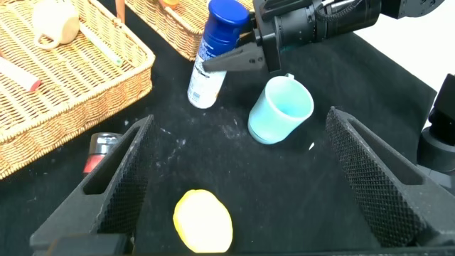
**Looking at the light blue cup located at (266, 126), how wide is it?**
2.8 in

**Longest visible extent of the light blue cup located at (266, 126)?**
4.4 in

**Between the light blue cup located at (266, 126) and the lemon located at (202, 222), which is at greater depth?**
the light blue cup

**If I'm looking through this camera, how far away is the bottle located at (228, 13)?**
10.4 in

